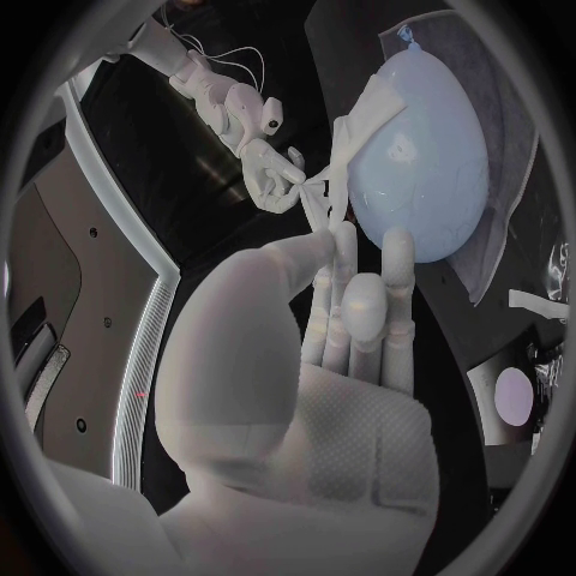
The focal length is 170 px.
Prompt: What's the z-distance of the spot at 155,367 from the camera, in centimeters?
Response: approx. 103.4 cm

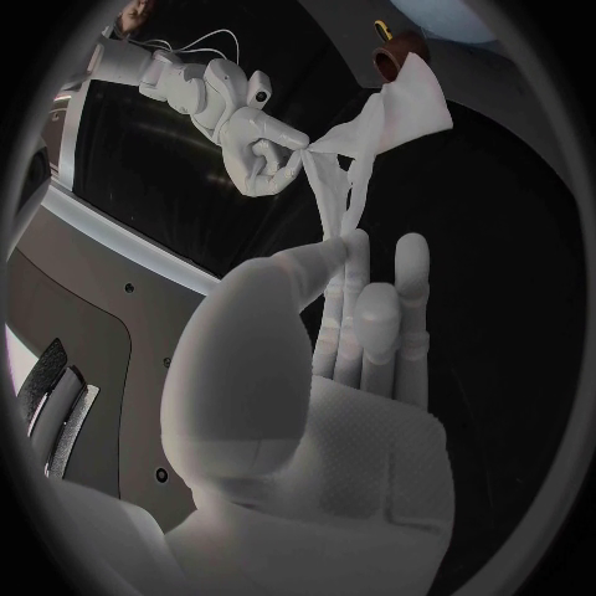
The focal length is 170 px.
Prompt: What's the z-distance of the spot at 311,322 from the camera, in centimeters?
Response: approx. 75.3 cm

